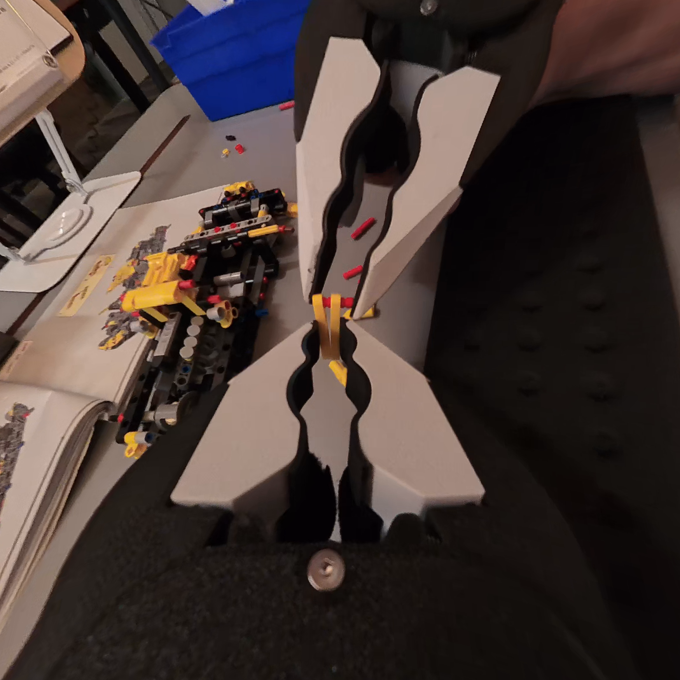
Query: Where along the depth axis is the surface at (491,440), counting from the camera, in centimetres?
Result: It's roughly 7.7cm from the lens.
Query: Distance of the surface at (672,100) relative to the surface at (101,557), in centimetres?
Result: About 37.7cm.
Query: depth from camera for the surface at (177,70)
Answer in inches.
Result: Roughly 16.8in.
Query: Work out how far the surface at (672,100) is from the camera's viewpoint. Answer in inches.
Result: I'd estimate 8.9in.
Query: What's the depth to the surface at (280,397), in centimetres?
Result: It's 8.8cm away.
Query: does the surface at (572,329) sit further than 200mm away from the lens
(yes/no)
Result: no
